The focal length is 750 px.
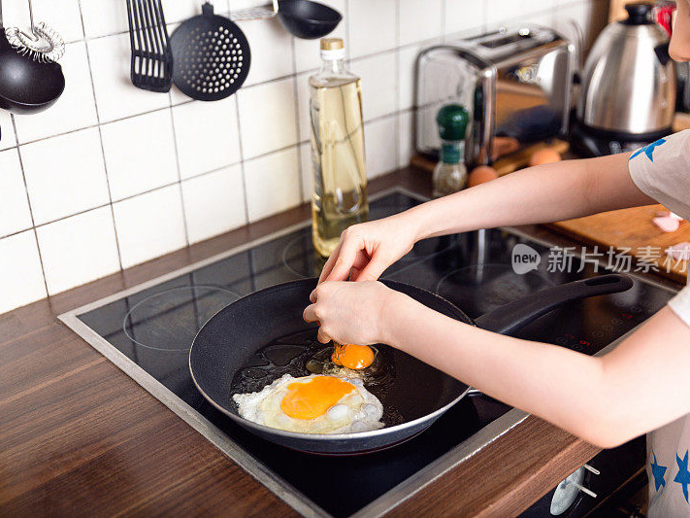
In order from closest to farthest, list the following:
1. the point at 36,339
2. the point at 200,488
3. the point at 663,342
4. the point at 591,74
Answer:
the point at 663,342
the point at 200,488
the point at 36,339
the point at 591,74

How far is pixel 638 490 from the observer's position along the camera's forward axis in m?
1.12

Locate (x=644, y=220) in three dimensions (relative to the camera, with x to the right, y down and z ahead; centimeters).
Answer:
(54, -7, 134)

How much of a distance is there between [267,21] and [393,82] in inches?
13.5

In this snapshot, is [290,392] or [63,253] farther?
[63,253]

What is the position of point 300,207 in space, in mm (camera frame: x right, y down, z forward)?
(-88, -101, 1467)

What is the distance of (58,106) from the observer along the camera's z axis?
42.5 inches

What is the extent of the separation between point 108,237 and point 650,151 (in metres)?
0.83

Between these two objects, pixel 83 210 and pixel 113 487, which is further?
pixel 83 210

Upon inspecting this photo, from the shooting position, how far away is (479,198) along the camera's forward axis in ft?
3.40

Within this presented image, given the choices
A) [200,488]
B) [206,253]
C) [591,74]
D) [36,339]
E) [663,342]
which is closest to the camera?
[663,342]

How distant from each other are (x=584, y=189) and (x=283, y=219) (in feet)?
1.92

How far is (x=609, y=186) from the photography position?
1.04m

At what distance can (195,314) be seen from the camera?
1142mm

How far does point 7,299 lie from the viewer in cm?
112

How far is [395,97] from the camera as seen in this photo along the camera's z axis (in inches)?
60.6

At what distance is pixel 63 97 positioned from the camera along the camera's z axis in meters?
1.08

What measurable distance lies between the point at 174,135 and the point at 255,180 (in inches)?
7.7

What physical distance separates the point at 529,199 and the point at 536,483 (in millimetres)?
408

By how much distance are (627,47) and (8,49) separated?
1.17 m

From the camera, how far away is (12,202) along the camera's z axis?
108 cm

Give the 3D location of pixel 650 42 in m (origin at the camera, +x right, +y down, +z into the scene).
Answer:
(0.62, -0.44, 1.52)

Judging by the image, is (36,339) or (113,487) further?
(36,339)
